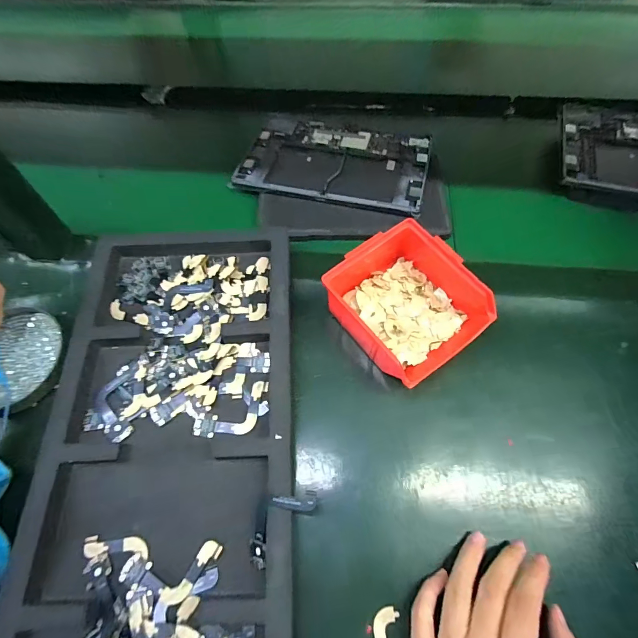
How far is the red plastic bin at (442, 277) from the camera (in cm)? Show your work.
Edges: (359, 244), (457, 354)
Actual size: about 15.1 cm
Size in the image = sqrt((457 - 359)^2 + (354 - 244)^2) = 147 px
Focal length: about 370 px
Distance = focal length * actual size / size in the image = 370 * 15.1 / 147 = 38.0 cm
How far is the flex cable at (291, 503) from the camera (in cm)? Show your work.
Edges: (270, 502), (317, 507)
Actual size: about 3.8 cm
Size in the image = sqrt((317 - 270)^2 + (507 - 502)^2) = 47 px
Distance = focal length * actual size / size in the image = 370 * 3.8 / 47 = 29.9 cm
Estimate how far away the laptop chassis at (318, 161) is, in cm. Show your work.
Edges: (247, 153), (426, 182)
Actual size: about 25.8 cm
Size in the image = sqrt((426 - 247)^2 + (182 - 153)^2) = 181 px
Distance = focal length * actual size / size in the image = 370 * 25.8 / 181 = 52.7 cm
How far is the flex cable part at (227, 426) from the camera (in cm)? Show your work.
Edges: (193, 433), (267, 384)
Actual size: about 8.5 cm
Size in the image = sqrt((267 - 193)^2 + (433 - 384)^2) = 89 px
Distance = focal length * actual size / size in the image = 370 * 8.5 / 89 = 35.3 cm
